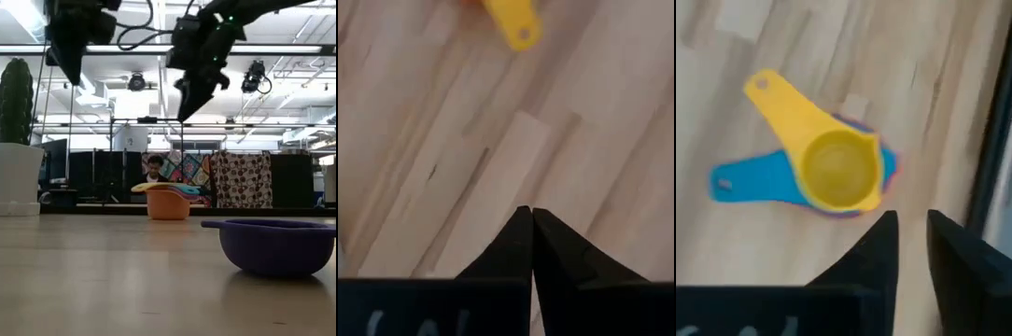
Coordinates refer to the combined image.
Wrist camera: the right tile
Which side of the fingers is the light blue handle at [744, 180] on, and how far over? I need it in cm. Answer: 11.6 cm to the left
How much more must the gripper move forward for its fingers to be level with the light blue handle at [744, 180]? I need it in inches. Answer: Roughly 4.4 in
